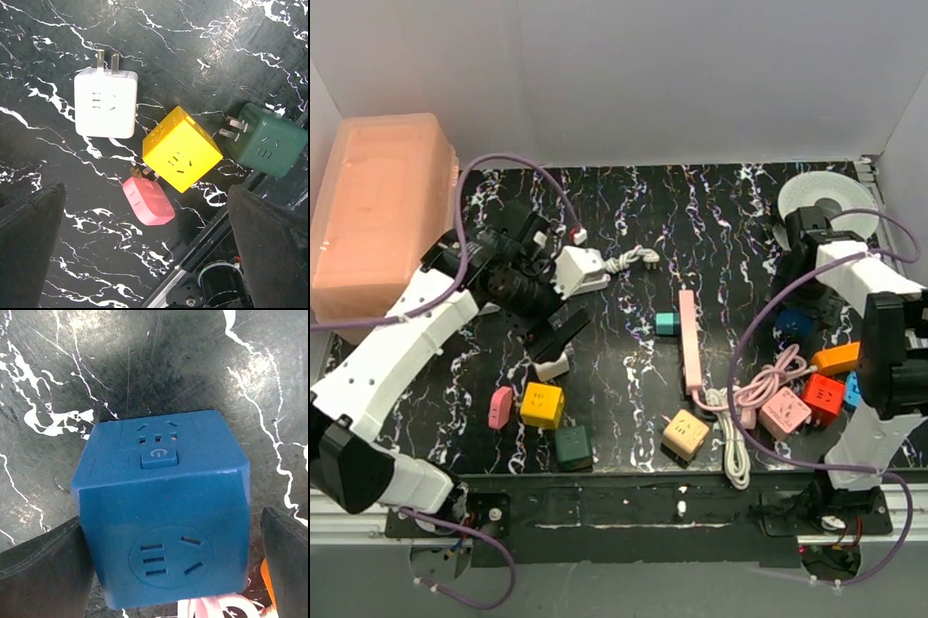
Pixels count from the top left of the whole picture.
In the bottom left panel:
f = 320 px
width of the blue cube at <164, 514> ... 2.2 in
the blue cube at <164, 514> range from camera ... 4.2 in
